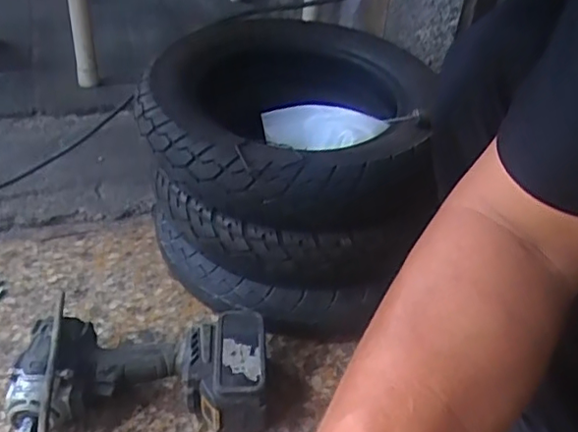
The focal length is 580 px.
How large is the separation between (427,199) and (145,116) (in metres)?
0.31

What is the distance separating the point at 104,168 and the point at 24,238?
0.15m

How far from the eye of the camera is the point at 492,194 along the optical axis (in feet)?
1.02

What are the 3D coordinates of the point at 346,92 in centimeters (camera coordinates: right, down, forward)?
(7.6, -16.2, 76.8)

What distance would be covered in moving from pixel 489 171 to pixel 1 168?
2.339ft

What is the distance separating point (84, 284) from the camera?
73.7 centimetres

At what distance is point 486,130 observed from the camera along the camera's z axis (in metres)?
0.40

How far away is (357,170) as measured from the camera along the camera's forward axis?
0.58m

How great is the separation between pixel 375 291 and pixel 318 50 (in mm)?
330

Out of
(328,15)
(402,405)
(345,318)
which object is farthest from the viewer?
(328,15)

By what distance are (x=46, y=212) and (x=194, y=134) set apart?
1.101 feet

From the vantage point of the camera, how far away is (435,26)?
91.3cm

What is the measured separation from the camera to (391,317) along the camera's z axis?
30.4 centimetres

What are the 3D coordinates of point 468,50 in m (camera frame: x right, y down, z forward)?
(0.121, -0.112, 0.394)

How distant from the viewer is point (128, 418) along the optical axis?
0.60m

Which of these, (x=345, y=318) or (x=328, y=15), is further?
(x=328, y=15)

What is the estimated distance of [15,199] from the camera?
0.81 metres

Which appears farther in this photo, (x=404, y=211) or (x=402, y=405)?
(x=404, y=211)

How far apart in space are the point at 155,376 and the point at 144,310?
0.14 metres

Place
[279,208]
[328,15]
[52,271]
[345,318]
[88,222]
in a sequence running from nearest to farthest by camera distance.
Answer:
[279,208] < [345,318] < [52,271] < [88,222] < [328,15]

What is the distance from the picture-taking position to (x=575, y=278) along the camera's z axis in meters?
0.32

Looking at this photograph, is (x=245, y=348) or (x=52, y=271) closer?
(x=245, y=348)

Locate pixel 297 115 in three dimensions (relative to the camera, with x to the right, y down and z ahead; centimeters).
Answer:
(1.1, -13.3, 77.2)
